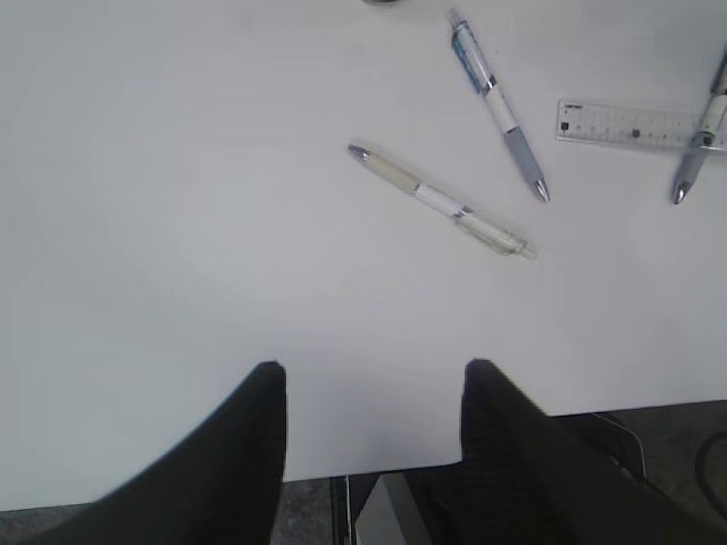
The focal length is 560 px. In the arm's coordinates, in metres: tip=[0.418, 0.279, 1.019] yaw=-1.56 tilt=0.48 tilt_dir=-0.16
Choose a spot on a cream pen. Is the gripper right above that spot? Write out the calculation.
Cream pen: pixel (441, 200)
Where the gripper would land: (334, 340)
Gap right in the image ≈ 0.069 m
Gap up in the image ≈ 0.094 m
Image right, in the arm's axes = (cos(yaw), sin(yaw)) = (cos(-1.56), sin(-1.56)) = (0.011, -1.000)
Image up, in the arm's axes = (-sin(yaw), cos(yaw)) = (1.000, 0.011)
Move = gap right * image right + gap up * image up = 0.069 * (0.011, -1.000) + 0.094 * (1.000, 0.011) = (0.095, -0.068) m
Target = tip + move = (0.418, 0.279) + (0.095, -0.068) = (0.513, 0.211) m
Distance to move = sqrt(0.095^2 + (-0.068)^2) = 0.117 m
Lined up (within 0.02 m)? 0.117 >= 0.02, so no
